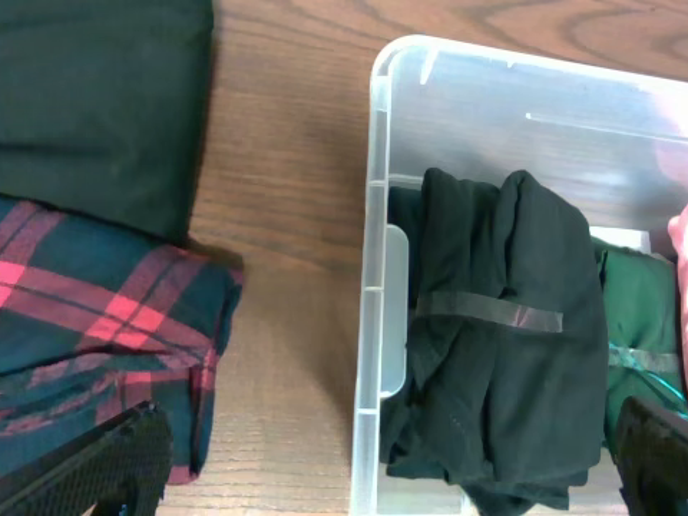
**If the plaid were pushed sideways toward the image's nearest edge, would it go left or right?**
left

**Is the strip of image to the left of the plaid wider than the strip to its right?**
no

**To shove the black garment at x=492, y=416 toward the middle of the image, which side of it do you press on, left or right?**
right

